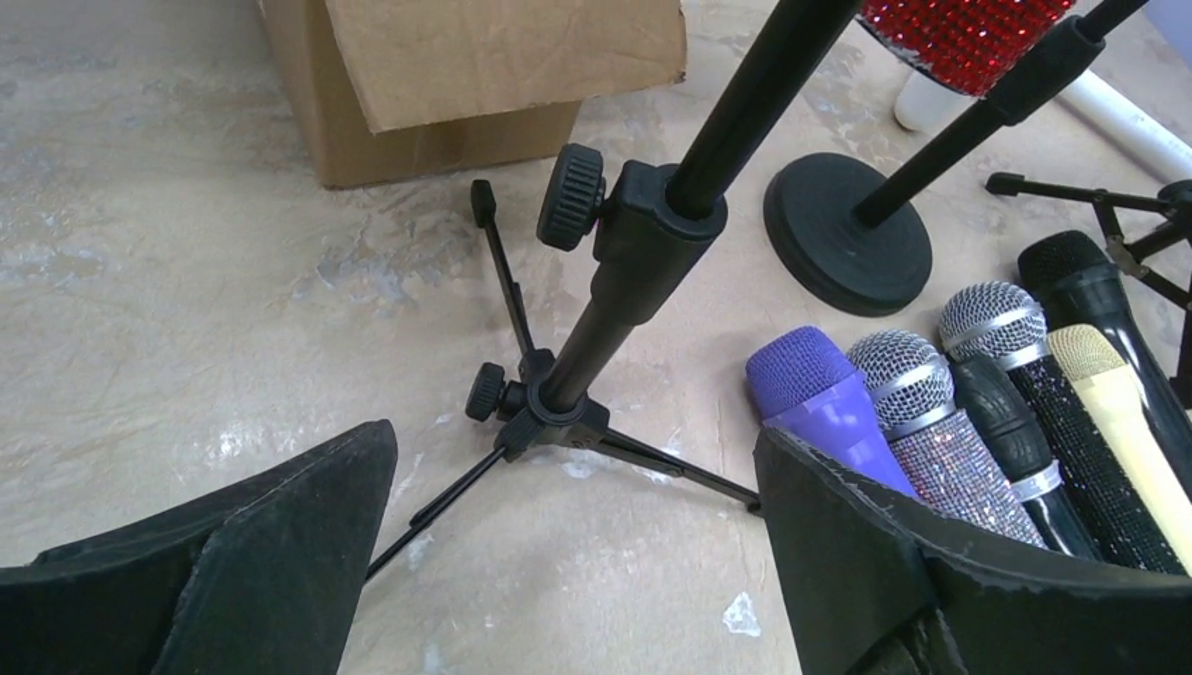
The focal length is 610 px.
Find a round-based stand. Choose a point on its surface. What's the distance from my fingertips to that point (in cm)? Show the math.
Where the fingertips would meet: pixel (573, 440), depth ≈ 14.8 cm
Round-based stand: pixel (862, 266), depth ≈ 34.0 cm
Forward = object depth − fingertip depth = 34.0 − 14.8 = 19.2 cm
Right of the fingertips ≈ 15.3 cm
Down from the fingertips ≈ -6.6 cm
Distance = √(forward² + right² + down²) = √(19.2² + 15.3² + (-6.6)²) = 25.4 cm
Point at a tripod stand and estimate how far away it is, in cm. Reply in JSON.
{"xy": [1164, 232], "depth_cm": 40.8}
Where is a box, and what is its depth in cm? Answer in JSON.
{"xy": [436, 85], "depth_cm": 18.4}
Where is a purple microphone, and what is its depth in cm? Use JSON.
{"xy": [813, 401], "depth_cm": 25.3}
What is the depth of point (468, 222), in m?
0.289
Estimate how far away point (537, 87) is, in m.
0.199
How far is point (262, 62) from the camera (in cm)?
29.2
